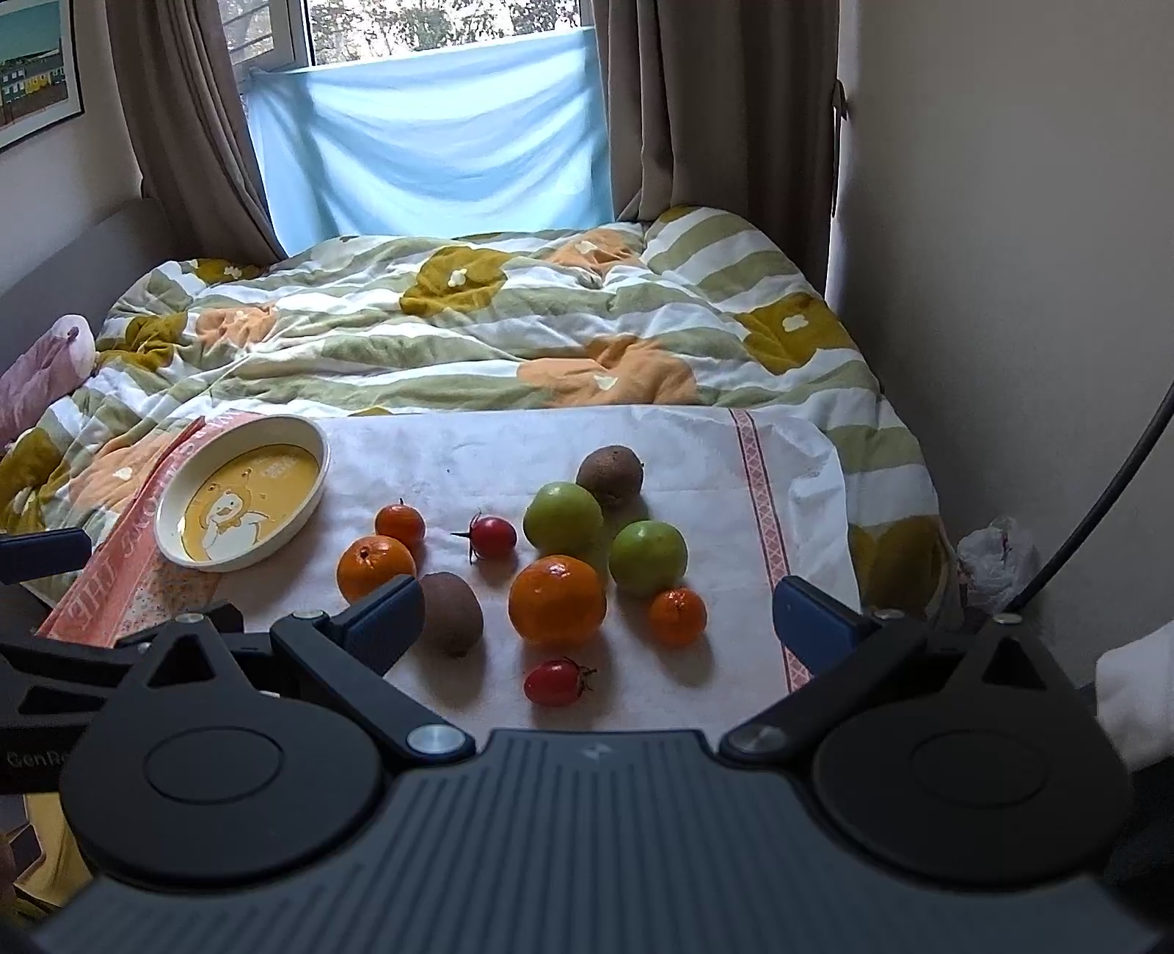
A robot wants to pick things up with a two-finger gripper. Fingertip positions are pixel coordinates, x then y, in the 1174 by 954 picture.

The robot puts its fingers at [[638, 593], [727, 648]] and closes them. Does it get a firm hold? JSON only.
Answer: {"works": false, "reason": "blocked"}

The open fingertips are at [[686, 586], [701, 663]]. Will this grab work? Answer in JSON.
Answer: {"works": false, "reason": "blocked"}

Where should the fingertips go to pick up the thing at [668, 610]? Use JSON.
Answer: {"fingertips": [[632, 620], [720, 631]]}

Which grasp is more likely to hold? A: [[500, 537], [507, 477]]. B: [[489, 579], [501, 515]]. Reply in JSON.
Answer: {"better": "B", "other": "finger_hits_object"}

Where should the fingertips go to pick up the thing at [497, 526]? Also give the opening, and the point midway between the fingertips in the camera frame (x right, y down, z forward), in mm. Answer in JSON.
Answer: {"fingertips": [[489, 581], [497, 513]], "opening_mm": 66, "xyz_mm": [-75, 70, 402]}

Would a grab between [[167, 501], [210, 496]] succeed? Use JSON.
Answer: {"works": true}

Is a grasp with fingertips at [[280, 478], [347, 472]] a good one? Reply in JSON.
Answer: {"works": true}

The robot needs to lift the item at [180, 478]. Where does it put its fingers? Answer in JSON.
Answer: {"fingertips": [[279, 479], [337, 441]]}

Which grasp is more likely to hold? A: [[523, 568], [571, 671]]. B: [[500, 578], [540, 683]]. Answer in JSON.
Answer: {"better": "A", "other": "slips"}

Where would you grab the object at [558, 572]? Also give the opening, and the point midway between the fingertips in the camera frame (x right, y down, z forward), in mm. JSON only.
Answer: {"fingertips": [[495, 622], [620, 600]], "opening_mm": 83, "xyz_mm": [-23, 103, 342]}

